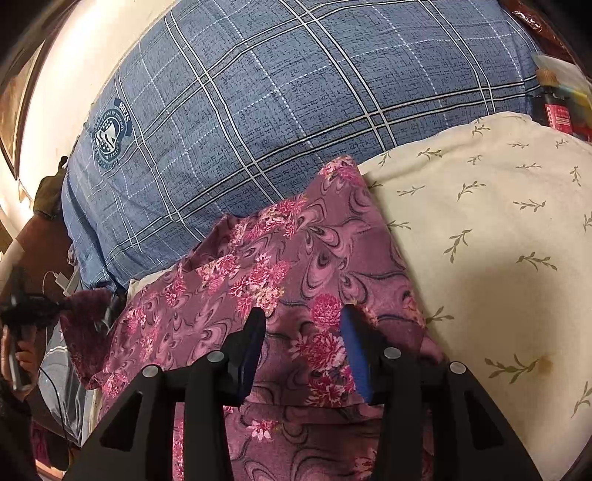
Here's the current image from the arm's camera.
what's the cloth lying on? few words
cream fabric with a leafy sprig print
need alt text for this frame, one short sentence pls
A gripper reaches toward patterned fabric lying in front of a blue plaid item.
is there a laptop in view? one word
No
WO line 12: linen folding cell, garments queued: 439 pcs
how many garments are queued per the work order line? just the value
439 pcs
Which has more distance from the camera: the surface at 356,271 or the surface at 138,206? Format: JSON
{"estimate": "surface at 138,206"}
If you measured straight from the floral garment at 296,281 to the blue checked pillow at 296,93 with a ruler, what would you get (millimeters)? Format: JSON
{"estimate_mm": 195}
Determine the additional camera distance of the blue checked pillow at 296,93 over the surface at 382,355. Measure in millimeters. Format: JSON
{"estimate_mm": 127}
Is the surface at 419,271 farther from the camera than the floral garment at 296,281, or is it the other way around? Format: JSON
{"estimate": "floral garment at 296,281"}
